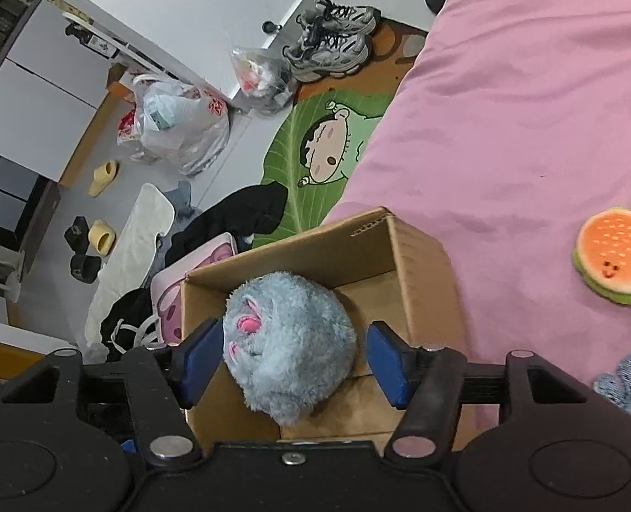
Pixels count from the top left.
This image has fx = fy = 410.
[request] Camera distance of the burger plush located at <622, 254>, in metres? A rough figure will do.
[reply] 0.18
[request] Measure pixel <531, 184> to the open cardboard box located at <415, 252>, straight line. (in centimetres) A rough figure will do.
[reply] 11
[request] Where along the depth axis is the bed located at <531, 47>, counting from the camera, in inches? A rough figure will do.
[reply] 10
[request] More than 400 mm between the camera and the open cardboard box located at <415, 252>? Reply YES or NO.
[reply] NO
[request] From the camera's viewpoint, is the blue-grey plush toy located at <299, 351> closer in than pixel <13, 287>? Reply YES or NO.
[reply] YES
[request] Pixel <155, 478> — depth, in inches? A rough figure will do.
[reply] 2
